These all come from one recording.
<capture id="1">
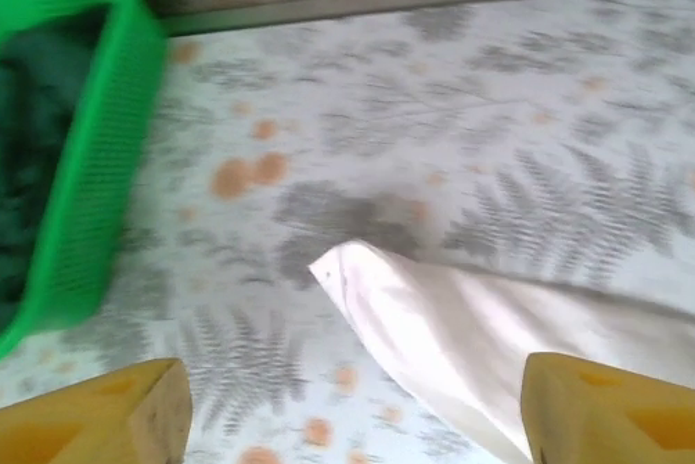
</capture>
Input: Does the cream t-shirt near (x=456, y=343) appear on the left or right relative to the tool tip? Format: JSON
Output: {"estimate": "right"}
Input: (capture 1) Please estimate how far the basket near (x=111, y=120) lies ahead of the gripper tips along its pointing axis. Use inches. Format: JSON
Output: {"estimate_in": 15}
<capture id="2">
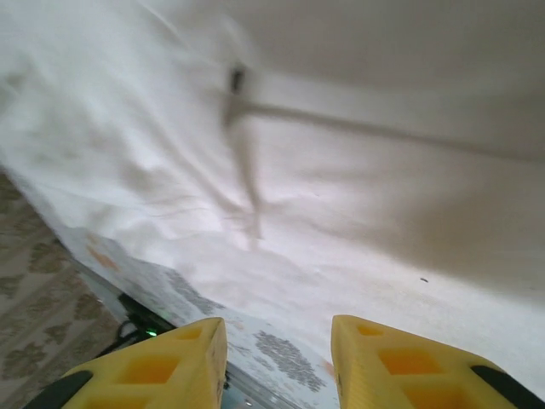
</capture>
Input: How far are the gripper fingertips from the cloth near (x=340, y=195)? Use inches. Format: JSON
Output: {"estimate_in": 2}
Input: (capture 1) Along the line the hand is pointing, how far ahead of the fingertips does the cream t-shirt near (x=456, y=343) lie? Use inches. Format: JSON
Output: {"estimate_in": 8}
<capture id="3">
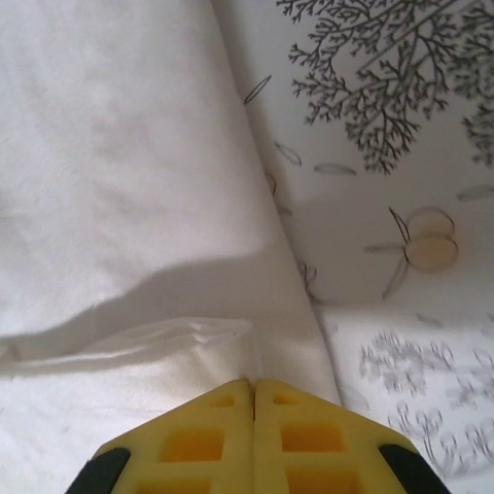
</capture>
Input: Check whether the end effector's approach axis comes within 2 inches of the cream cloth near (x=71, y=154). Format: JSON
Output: {"estimate": false}
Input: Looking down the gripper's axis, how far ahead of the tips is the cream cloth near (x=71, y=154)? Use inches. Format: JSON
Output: {"estimate_in": 2}
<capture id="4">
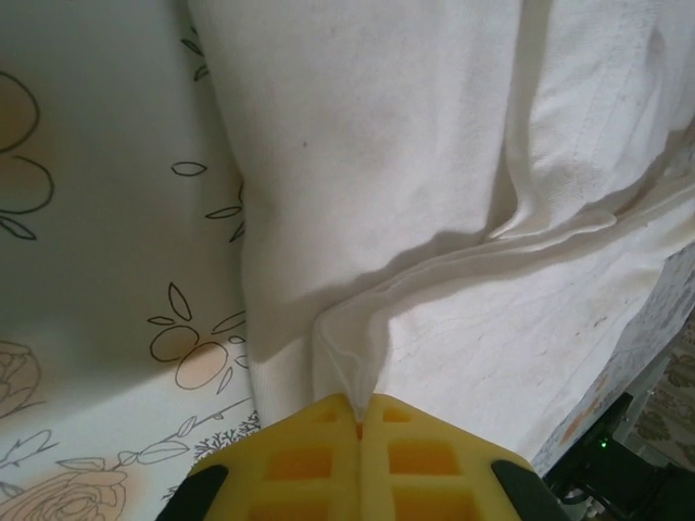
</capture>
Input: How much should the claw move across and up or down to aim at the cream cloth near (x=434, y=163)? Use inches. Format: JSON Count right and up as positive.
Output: {"right_in": 1, "up_in": 2}
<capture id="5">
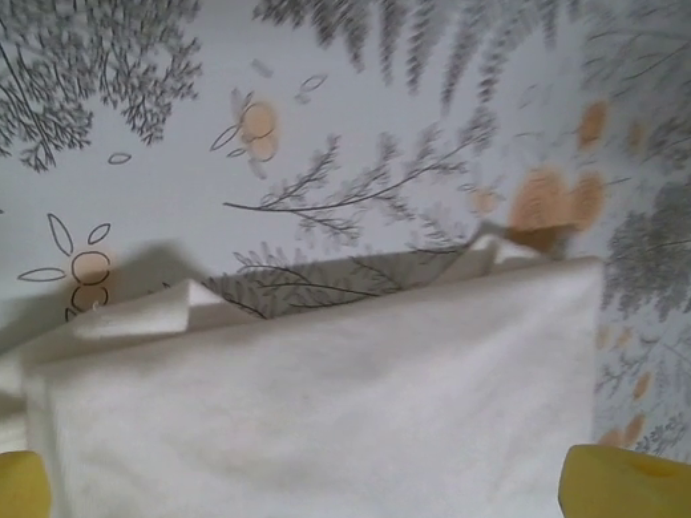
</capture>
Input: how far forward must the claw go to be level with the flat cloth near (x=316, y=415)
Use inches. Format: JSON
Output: {"estimate_in": 2}
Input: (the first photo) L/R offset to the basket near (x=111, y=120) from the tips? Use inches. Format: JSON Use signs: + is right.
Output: {"right_in": -8}
